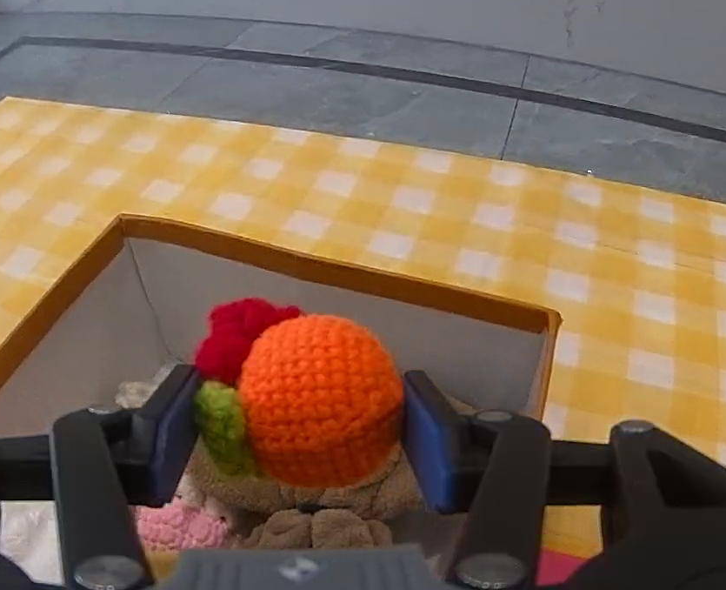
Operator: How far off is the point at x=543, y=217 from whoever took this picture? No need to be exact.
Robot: 0.47m.
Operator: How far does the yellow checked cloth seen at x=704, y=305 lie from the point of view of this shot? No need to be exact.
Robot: 0.40m.
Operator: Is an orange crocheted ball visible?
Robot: Yes.
